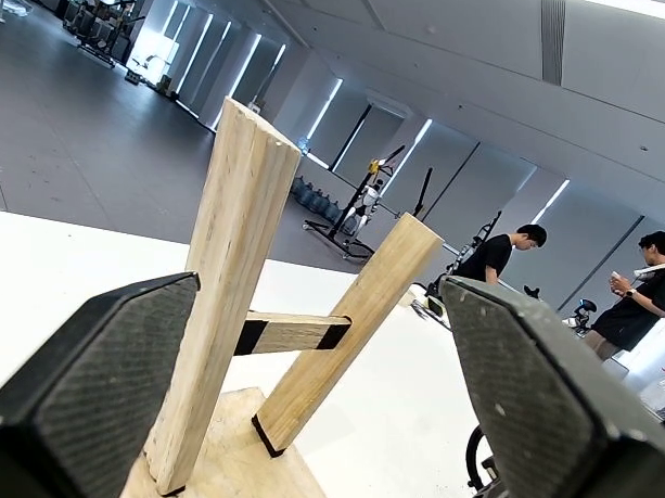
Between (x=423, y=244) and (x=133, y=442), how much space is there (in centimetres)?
20.9

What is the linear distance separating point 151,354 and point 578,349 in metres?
0.087

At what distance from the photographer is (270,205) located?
0.461ft

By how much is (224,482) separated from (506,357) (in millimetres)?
231

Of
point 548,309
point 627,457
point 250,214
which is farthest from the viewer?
point 250,214

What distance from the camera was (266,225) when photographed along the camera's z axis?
0.472ft

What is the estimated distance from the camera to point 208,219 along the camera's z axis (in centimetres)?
15.5

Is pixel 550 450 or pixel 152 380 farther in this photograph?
pixel 152 380

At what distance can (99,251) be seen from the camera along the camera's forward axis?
39.4 cm

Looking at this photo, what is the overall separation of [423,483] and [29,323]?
17.13 inches

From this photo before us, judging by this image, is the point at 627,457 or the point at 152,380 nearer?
the point at 627,457

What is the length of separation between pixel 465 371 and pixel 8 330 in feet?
1.085

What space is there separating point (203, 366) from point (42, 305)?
0.225 metres

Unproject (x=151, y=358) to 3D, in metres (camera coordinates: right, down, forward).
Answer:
(-0.042, 0.025, 0.074)

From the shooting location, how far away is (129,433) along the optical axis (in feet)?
0.212

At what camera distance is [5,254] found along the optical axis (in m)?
0.309

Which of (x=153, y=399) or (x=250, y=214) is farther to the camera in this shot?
(x=250, y=214)

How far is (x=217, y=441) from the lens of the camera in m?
0.241

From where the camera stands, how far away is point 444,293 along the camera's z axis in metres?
0.097

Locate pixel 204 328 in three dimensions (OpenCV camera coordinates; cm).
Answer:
(-6.3, 3.9, 15.8)

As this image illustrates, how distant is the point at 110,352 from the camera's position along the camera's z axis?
60 mm

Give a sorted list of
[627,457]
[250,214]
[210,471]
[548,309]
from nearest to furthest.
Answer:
[627,457]
[548,309]
[250,214]
[210,471]

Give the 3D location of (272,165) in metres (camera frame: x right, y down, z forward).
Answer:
(-0.024, -0.033, 0.131)
